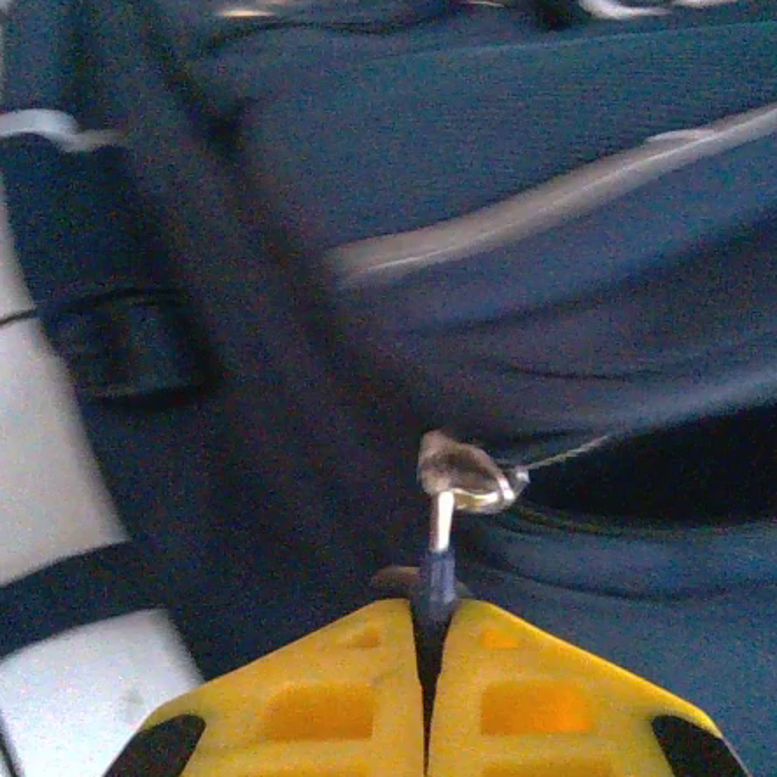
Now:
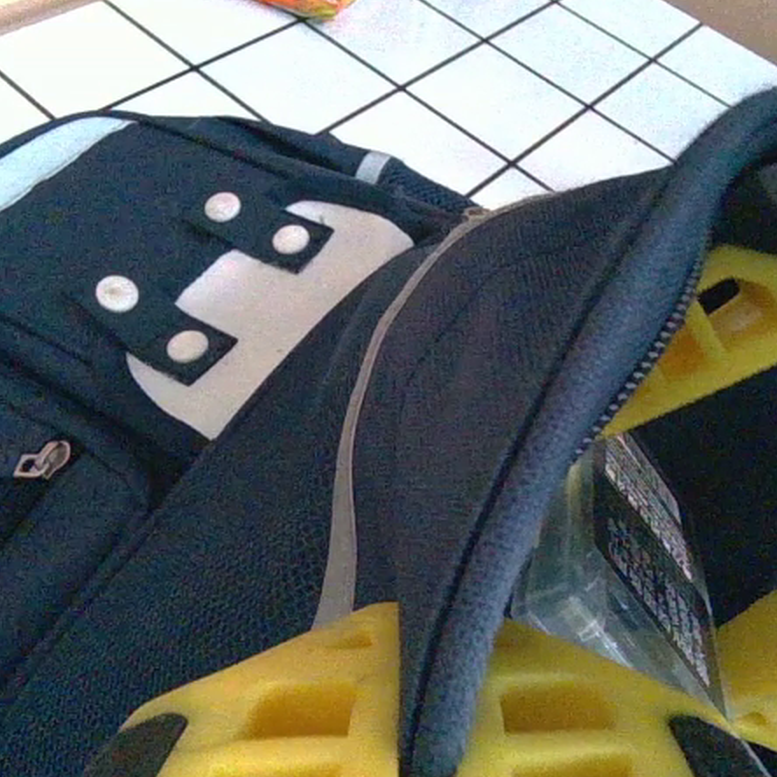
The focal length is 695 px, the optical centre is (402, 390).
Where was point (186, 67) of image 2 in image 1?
out of view
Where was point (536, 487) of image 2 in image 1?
moved
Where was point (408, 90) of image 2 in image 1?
out of view
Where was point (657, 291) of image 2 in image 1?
moved
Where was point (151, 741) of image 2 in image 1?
on the gripper
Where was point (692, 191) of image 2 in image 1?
moved
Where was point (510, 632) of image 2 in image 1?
on the gripper
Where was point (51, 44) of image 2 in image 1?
out of view
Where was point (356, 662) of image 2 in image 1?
on the gripper
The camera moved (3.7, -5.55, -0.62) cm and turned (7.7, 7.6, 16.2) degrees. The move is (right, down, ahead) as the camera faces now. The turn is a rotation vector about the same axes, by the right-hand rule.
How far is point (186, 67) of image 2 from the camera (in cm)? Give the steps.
Match in image 1: out of view, so can't triangulate
Depth ~ 46.3 cm
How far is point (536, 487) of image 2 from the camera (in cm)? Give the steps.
Match in image 1: it moved, so can't triangulate
Depth ~ 6.4 cm
